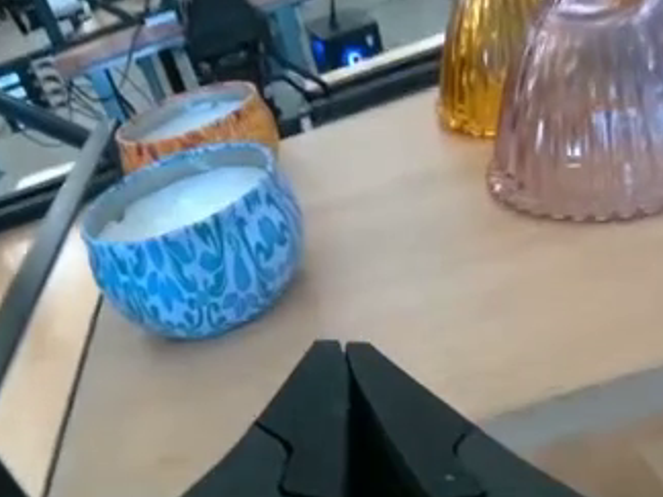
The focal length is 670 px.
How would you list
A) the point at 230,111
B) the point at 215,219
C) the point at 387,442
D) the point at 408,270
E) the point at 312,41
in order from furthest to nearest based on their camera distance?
the point at 312,41 > the point at 230,111 > the point at 408,270 > the point at 215,219 > the point at 387,442

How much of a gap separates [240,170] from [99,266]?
5.5cm

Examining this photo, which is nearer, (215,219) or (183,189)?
(215,219)

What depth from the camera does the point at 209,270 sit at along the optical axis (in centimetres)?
16.6

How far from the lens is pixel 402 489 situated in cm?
7.0

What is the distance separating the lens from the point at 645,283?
15.7 centimetres

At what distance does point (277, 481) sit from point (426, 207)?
162 millimetres

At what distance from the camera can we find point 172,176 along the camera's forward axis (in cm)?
21.0

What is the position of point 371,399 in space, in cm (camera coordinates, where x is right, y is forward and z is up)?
(0.5, 8.3, -1.9)

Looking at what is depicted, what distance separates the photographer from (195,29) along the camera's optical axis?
671mm

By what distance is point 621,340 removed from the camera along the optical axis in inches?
5.66

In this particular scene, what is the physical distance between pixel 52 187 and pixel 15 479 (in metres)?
0.72

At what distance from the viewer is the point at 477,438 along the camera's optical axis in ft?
0.24

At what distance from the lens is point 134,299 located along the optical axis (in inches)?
6.69

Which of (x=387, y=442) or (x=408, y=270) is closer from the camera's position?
(x=387, y=442)

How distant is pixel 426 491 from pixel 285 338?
114mm

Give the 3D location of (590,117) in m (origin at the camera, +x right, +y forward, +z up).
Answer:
(0.067, 0.179, 0.034)

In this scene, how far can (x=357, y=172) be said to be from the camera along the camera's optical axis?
0.25 meters

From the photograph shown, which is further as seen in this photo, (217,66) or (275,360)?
(217,66)

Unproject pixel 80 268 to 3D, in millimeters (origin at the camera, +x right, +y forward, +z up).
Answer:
(-78, 201, -6)

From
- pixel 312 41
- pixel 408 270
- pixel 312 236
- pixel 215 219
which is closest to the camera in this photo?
pixel 215 219

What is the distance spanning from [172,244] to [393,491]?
0.340 ft

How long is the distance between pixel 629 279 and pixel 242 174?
11.0 cm
